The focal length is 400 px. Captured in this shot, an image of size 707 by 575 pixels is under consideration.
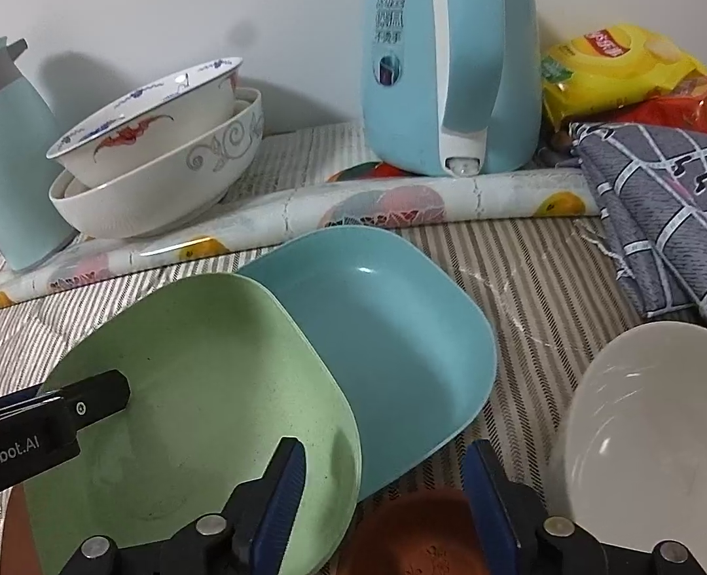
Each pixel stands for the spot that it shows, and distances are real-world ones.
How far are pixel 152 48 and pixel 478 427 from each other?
0.443 metres

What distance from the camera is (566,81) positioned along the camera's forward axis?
0.277m

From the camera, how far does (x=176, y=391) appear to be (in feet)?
0.531

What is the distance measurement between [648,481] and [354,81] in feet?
1.345

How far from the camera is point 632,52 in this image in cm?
25.4

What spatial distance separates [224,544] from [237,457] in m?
0.080

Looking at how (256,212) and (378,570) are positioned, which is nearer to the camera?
(378,570)

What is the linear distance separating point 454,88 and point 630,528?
0.779ft

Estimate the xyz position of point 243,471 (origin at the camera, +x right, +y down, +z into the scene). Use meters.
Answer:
(-0.043, 0.068, 0.138)

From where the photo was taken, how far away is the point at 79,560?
0.053 meters

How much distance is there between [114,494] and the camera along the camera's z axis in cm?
13.7

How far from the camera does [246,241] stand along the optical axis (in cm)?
26.4

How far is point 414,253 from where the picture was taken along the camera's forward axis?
210mm

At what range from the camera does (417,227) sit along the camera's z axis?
265 millimetres

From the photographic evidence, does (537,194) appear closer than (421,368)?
No

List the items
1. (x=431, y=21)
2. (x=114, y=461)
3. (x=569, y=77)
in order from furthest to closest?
(x=569, y=77) → (x=431, y=21) → (x=114, y=461)

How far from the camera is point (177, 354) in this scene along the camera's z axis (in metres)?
0.168

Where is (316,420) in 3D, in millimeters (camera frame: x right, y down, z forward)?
(-13, 44, 130)

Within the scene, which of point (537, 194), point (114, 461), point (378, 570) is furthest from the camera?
point (537, 194)

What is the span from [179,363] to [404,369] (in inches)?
4.19

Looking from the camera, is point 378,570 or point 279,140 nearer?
point 378,570

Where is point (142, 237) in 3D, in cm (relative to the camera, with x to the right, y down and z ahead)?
(-16.1, -4.3, 27.6)

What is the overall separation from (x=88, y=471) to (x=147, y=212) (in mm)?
176
